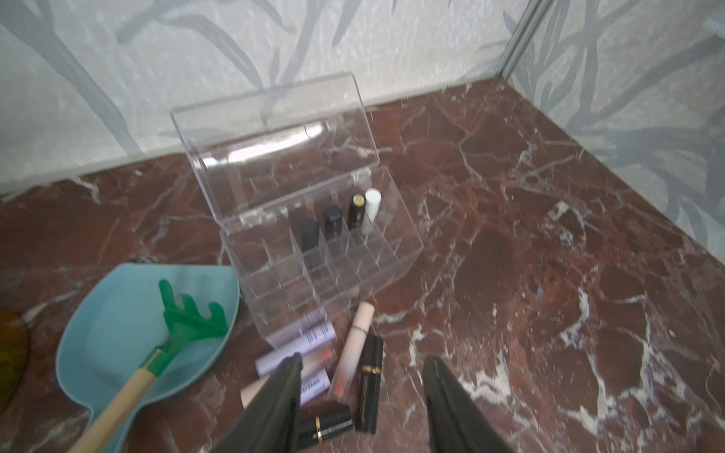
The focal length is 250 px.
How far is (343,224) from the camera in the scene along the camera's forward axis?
289mm

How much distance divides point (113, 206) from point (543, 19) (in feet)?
2.851

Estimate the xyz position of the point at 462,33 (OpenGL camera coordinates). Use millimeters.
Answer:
(216, 382, -539)

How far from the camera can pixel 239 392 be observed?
24.6 cm

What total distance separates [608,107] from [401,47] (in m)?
0.445

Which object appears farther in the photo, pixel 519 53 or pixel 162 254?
pixel 519 53

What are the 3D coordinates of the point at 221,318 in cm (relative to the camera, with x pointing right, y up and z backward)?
(-13.9, -8.7, -25.3)

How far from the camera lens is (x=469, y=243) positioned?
0.367 metres

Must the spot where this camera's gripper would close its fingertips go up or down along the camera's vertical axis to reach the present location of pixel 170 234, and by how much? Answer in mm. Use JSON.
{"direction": "up", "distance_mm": 39}

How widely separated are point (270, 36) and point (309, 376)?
0.426 m

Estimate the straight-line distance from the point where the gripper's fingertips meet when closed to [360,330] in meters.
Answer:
0.186

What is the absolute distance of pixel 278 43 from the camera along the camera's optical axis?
0.385 meters

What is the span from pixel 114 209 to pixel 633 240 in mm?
759

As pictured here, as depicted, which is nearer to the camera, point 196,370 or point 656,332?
point 196,370

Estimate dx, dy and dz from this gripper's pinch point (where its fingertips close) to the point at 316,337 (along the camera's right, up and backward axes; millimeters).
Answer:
(-46, -59, -169)

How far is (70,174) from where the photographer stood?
343mm

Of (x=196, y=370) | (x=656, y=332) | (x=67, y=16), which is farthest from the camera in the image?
(x=656, y=332)

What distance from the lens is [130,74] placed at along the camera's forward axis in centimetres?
32.7

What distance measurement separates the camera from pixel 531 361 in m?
0.294

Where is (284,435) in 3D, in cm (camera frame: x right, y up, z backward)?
(-2.4, -6.3, -8.1)

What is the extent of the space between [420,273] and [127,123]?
1.499 feet

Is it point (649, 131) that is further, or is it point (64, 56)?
point (649, 131)

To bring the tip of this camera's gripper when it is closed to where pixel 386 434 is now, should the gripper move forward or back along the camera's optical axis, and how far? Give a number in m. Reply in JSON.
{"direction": "forward", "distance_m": 0.149}

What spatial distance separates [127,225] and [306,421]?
1.004 ft

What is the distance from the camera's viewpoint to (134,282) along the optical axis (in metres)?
0.279

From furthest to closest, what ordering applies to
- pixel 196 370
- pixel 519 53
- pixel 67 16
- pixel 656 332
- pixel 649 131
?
1. pixel 519 53
2. pixel 649 131
3. pixel 656 332
4. pixel 67 16
5. pixel 196 370

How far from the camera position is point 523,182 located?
0.446 m
